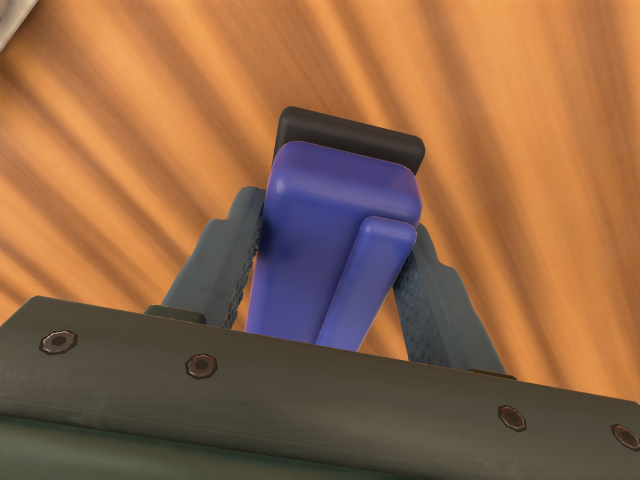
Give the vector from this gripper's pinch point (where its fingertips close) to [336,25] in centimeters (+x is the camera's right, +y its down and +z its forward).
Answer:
(0.4, -9.3, 2.3)

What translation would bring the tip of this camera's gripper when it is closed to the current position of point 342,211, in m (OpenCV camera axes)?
(0.003, -0.003, -0.034)

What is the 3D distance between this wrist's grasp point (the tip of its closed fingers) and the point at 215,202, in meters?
0.097

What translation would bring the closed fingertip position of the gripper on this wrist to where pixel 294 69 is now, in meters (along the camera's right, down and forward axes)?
(-0.016, -0.077, 0.033)

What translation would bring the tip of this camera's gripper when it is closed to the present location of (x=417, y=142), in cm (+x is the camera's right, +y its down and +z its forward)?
(3.1, -3.0, -1.4)

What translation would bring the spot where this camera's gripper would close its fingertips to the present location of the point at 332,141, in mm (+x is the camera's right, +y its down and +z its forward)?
(0, -29, -16)

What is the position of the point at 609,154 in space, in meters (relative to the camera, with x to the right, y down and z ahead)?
(0.154, -0.046, 0.203)

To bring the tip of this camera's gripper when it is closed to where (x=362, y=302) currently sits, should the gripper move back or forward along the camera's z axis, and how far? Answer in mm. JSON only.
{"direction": "back", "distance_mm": 18}

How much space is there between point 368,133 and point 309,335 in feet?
0.283

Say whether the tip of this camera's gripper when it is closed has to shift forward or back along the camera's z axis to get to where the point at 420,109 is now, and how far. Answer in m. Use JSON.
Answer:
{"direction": "forward", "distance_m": 0.041}

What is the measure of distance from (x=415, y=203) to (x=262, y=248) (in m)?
0.055

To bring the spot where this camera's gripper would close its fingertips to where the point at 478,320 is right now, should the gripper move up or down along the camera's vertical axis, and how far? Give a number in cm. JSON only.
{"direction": "down", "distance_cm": 2.8}

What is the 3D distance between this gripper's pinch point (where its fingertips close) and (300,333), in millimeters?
48

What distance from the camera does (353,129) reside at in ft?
0.444

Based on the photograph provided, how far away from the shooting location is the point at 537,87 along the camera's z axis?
0.613 ft

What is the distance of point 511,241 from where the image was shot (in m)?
0.232

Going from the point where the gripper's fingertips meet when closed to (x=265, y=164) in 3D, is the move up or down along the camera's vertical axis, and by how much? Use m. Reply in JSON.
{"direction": "up", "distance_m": 0.036}

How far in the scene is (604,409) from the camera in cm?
6.9

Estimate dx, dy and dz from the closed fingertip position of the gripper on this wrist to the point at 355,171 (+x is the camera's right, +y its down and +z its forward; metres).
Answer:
(0.007, -0.016, -0.029)

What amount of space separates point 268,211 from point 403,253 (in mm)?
45
